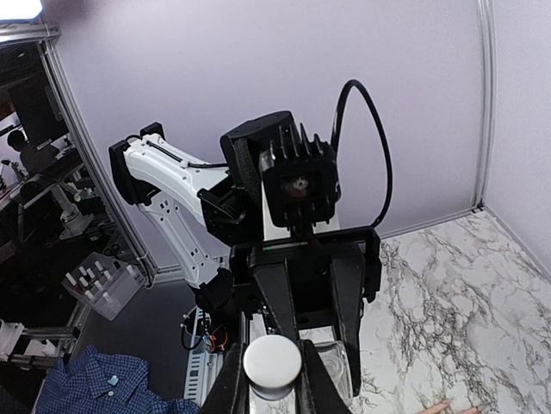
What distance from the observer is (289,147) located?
0.434ft

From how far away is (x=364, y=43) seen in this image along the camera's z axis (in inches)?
21.65

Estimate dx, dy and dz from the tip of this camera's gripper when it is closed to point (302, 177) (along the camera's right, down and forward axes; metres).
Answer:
(0.015, -0.064, 0.044)

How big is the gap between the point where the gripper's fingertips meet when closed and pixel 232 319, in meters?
0.56

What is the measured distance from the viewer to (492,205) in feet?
2.33

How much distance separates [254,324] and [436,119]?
65.8 cm

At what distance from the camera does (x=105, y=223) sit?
1.18 metres

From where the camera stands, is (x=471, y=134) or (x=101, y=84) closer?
(x=101, y=84)

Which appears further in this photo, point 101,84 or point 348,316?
point 101,84

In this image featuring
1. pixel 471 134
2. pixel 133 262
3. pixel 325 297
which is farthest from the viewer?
pixel 133 262

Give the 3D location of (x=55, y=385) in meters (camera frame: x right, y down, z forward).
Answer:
(-0.514, 0.438, 0.496)

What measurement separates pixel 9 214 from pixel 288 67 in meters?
3.35

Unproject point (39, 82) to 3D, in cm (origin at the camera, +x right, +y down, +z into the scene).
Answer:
(-64.1, -34.1, 61.1)

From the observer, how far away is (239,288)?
0.631 ft

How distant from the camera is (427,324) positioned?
0.50 m

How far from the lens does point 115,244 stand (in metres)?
1.03

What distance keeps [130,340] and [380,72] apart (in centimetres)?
86.8

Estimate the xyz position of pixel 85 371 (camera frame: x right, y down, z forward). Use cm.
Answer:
(-42.8, 39.0, 52.9)

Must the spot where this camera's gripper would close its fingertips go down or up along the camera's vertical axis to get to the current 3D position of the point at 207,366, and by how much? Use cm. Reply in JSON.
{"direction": "down", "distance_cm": 28.3}

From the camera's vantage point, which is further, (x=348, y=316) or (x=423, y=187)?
(x=423, y=187)

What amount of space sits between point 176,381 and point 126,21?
76.3 cm

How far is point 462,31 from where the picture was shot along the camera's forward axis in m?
0.52

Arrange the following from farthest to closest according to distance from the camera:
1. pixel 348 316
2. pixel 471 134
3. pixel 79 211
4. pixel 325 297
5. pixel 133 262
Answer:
1. pixel 79 211
2. pixel 133 262
3. pixel 471 134
4. pixel 325 297
5. pixel 348 316

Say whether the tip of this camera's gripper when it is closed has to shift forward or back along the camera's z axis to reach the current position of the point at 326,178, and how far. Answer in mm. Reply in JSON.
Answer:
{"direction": "forward", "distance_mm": 44}

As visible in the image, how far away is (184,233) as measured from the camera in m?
0.52

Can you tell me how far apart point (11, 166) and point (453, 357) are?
12.344 feet

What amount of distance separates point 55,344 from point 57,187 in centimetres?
74.6
